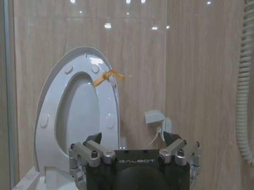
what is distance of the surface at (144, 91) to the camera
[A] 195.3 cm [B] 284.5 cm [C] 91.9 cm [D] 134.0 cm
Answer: [C]
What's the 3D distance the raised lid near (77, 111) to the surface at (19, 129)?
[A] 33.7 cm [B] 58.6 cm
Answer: [B]
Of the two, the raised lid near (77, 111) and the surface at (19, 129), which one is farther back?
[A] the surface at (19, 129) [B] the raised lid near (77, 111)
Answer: [A]
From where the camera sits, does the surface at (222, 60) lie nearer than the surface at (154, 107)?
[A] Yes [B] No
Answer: [A]
